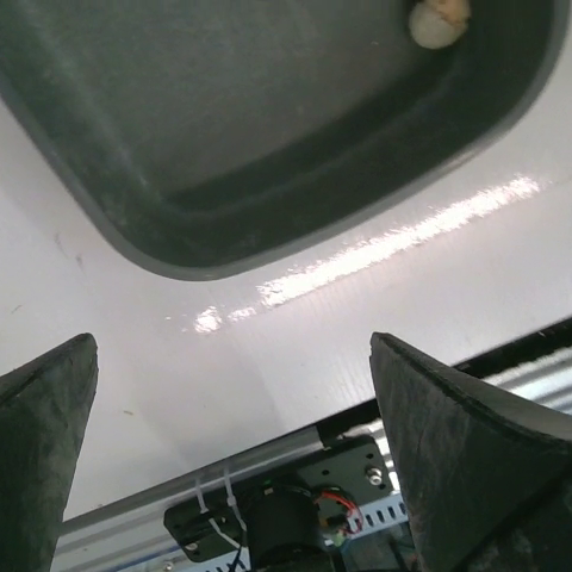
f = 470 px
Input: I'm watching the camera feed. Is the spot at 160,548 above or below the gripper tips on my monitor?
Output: below
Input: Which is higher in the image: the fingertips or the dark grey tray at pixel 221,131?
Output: the dark grey tray at pixel 221,131
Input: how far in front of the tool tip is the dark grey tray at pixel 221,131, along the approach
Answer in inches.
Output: 6.8
